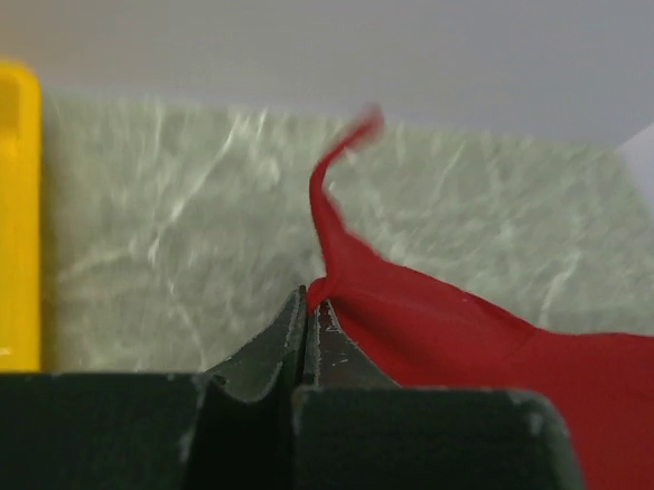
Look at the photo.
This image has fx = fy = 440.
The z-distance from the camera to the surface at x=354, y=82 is 46.9 cm.
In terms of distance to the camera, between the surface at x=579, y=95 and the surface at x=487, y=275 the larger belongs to the surface at x=579, y=95.
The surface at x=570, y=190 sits 65.4 cm from the camera.
